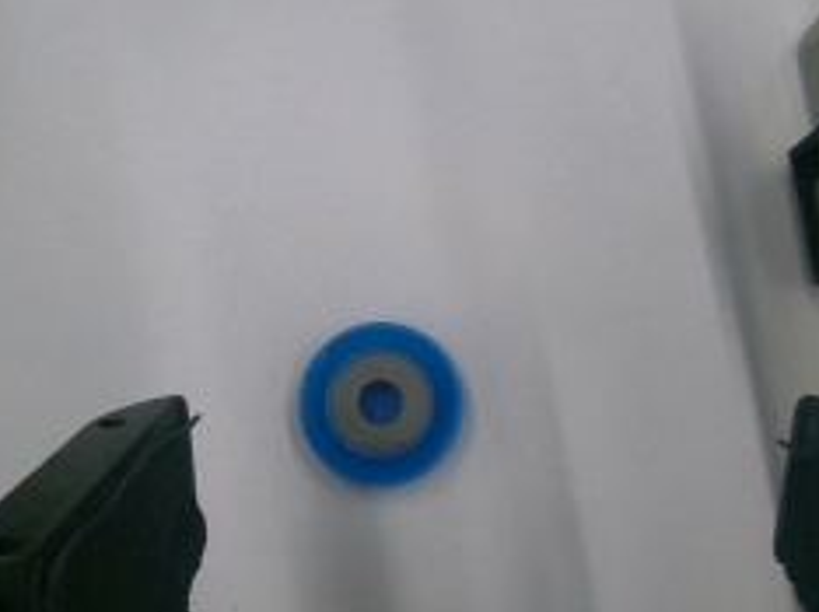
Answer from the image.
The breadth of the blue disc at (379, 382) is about 2.8 cm.
